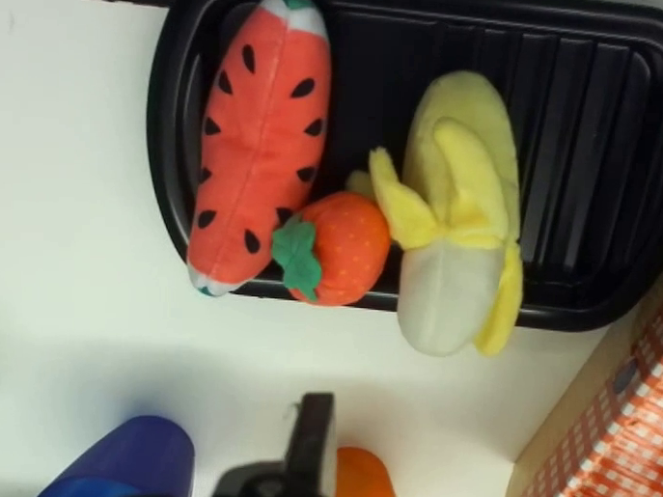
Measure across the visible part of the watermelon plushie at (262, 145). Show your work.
True size: about 5.5 cm
Edges: (200, 137), (321, 153)
Apparent size = sqrt((321 - 200)^2 + (153 - 137)^2) = 122 px
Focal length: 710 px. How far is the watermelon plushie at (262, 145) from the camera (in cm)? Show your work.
Depth = focal length * true size / apparent size = 710 * 5.5 / 122 = 32.0 cm
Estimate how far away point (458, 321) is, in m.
0.315
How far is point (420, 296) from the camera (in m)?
0.313
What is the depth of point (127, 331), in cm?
41.0
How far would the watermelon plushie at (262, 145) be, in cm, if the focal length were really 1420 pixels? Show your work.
Depth = focal length * true size / apparent size = 1420 * 5.5 / 122 = 64.0 cm
